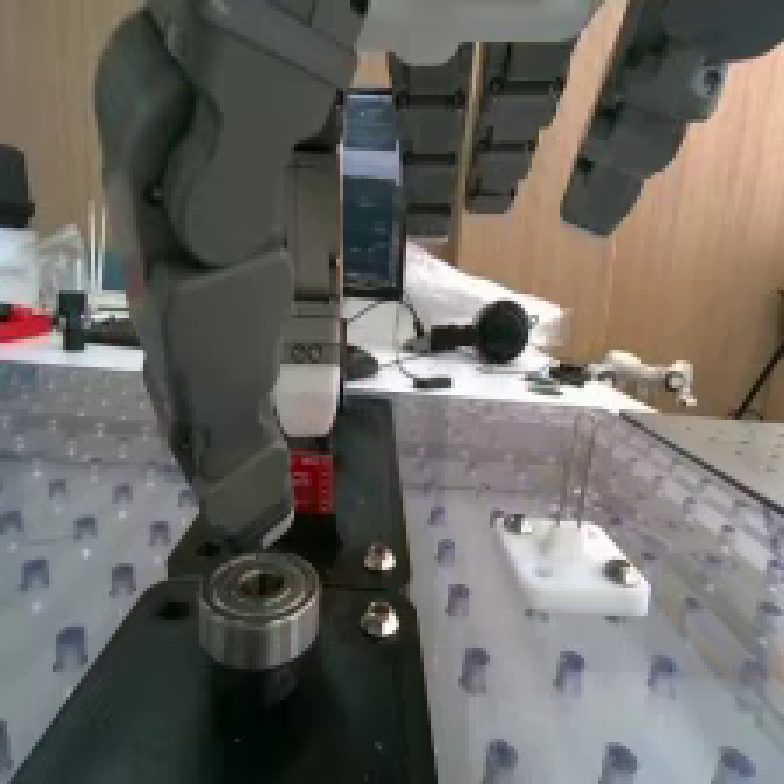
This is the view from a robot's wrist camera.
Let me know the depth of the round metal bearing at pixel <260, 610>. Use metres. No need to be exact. 0.09 m
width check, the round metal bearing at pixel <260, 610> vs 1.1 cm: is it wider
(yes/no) yes
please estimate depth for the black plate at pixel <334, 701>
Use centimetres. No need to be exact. 10 cm
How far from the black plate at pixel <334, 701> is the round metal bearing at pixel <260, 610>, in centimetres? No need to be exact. 2 cm
